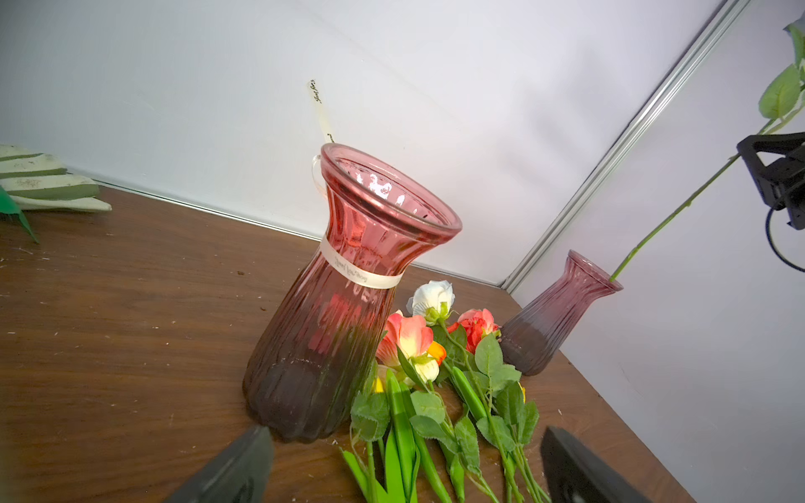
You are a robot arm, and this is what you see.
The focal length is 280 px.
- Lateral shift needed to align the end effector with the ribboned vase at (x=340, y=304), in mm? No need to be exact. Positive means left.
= 42
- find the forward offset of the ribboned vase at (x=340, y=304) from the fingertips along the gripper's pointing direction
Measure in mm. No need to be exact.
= 98
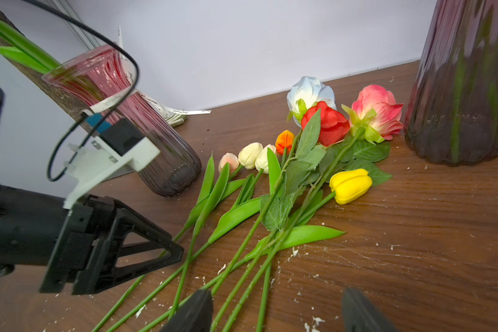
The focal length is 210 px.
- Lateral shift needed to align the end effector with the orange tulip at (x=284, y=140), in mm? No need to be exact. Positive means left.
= -25
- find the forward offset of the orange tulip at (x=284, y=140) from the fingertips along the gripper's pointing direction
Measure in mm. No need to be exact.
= 260
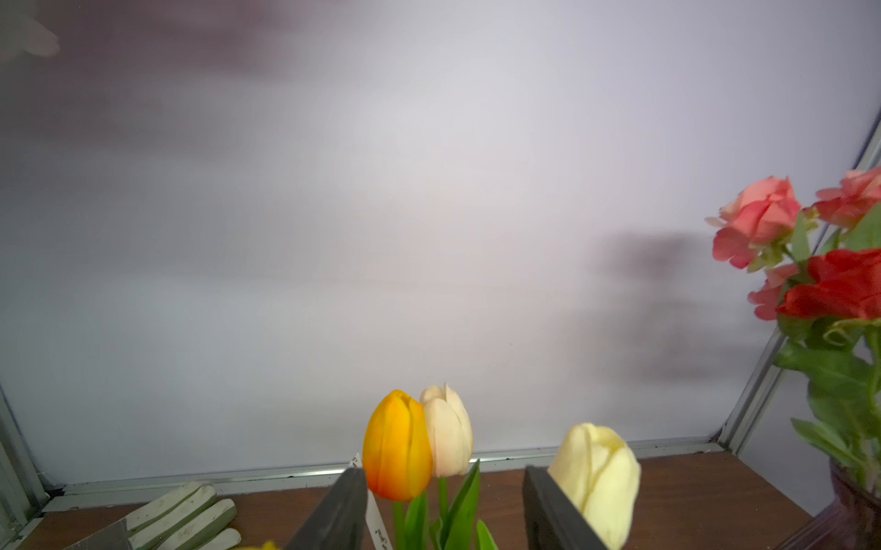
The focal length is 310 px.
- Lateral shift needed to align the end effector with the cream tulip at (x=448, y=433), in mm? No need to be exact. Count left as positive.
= -4
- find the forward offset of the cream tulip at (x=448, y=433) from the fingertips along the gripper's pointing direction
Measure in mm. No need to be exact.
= 53
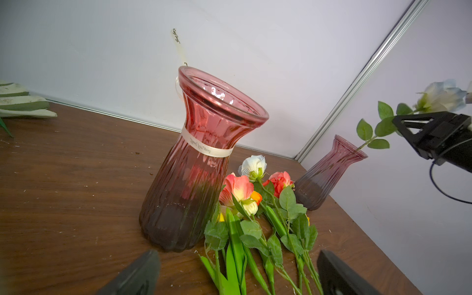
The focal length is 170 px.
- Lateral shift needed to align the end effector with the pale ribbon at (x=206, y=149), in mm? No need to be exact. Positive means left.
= 30
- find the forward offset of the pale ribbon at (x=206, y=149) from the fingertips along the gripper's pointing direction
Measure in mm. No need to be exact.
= 93
